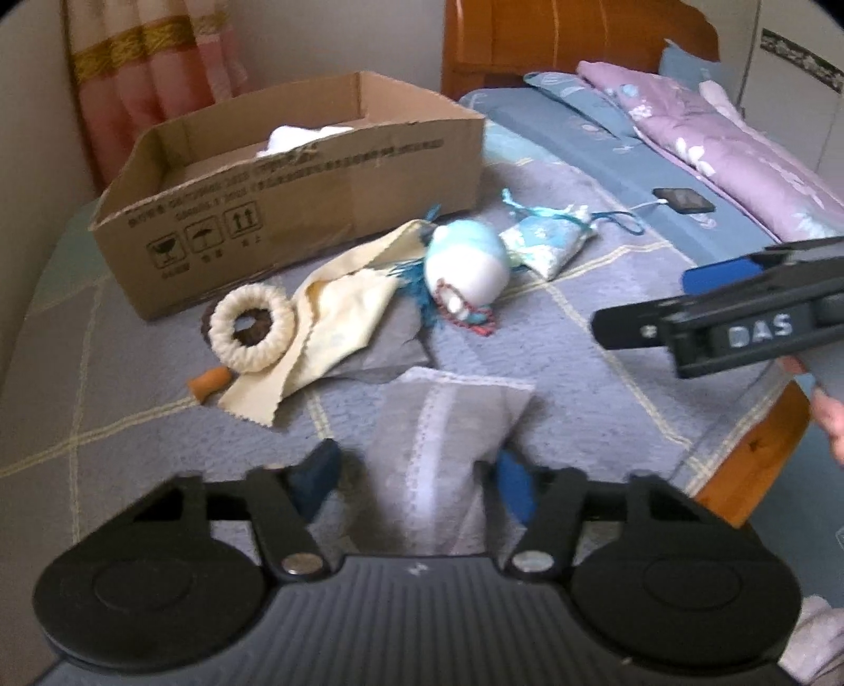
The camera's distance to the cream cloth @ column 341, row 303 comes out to 18.7 cm.
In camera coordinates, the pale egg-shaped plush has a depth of 18.8 cm.
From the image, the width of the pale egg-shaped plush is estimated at 4.4 cm.
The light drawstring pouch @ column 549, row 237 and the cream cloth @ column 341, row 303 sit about 14.2 cm from each other.
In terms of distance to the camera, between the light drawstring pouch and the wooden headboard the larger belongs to the wooden headboard.
